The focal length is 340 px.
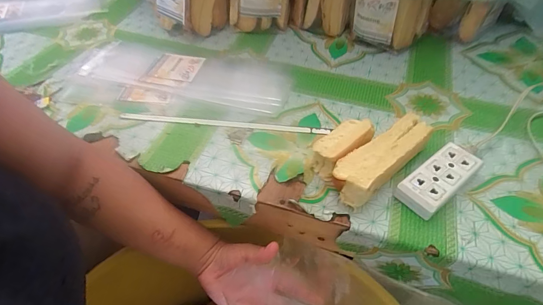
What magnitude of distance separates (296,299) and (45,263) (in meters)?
0.265

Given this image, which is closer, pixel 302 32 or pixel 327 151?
pixel 327 151

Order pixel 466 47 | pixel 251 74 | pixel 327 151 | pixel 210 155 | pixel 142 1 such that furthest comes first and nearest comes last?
pixel 142 1 → pixel 466 47 → pixel 251 74 → pixel 210 155 → pixel 327 151

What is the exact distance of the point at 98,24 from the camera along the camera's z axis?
0.618 metres

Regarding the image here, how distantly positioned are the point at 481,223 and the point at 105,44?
60.1cm

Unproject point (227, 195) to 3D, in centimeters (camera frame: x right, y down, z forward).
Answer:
(-4.9, 4.8, 37.6)

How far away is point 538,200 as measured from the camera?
1.247 ft

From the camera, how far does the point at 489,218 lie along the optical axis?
36.3cm

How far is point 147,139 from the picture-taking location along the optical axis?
42.6 cm

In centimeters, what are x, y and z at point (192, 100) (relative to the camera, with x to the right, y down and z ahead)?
(-11.3, -7.5, 48.3)

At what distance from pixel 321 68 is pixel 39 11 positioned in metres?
0.542

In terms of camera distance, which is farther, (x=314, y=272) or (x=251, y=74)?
(x=251, y=74)

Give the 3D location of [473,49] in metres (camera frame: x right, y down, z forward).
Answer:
(0.336, -0.172, 0.579)

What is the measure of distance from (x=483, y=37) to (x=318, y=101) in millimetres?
339

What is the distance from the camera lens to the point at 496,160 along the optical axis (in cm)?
41.8

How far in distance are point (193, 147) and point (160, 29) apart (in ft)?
1.018

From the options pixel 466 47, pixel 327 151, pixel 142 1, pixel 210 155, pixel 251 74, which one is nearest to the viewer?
pixel 327 151

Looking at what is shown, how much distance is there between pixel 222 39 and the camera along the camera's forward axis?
0.605m

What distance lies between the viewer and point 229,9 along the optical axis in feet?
1.938

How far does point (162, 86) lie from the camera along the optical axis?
497 mm

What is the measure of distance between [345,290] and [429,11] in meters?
0.458

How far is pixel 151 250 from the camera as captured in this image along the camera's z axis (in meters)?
0.377

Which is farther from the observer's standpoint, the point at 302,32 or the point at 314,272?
the point at 302,32
